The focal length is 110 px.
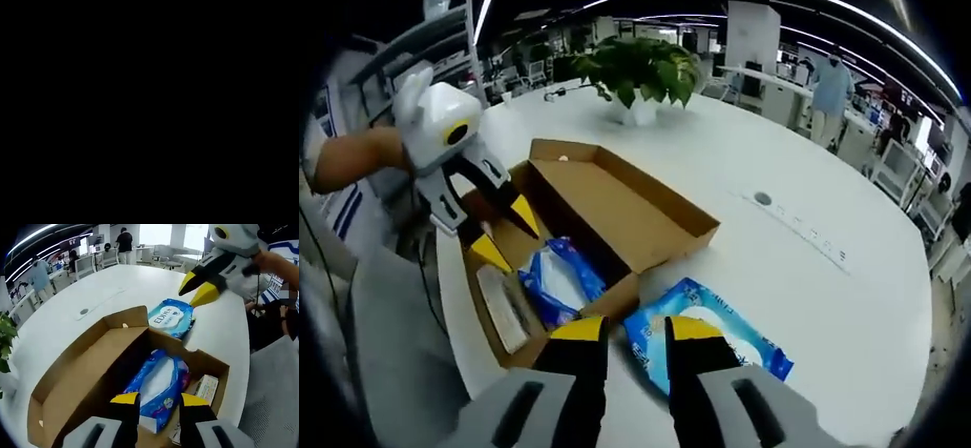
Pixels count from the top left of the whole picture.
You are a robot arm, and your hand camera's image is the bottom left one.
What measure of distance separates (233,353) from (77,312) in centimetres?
57.8

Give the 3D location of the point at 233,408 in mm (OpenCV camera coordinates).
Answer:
(179, 156, 156)

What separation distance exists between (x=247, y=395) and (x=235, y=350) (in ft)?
0.455

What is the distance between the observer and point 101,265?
7.865 ft

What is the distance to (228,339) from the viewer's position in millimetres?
289

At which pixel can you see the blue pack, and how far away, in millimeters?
[157,387], 156 millimeters

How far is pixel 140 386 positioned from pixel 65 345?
0.284 meters

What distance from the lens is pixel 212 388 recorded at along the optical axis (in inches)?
5.47

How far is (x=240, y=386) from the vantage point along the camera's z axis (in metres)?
0.187

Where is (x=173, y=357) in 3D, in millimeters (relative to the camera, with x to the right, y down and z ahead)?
(42, 38, 191)

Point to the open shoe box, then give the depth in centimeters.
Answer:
[80,379], 14.9 centimeters

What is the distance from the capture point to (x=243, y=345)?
0.273m

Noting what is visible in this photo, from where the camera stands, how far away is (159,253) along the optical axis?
3.393 metres

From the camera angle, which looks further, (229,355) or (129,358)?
(229,355)

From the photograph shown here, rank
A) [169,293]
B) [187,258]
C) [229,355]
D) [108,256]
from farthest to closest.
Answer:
[108,256], [187,258], [169,293], [229,355]

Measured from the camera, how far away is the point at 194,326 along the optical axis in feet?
1.066

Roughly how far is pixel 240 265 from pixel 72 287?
0.936 metres

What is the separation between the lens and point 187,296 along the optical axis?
0.458 metres

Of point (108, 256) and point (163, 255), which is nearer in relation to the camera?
point (108, 256)
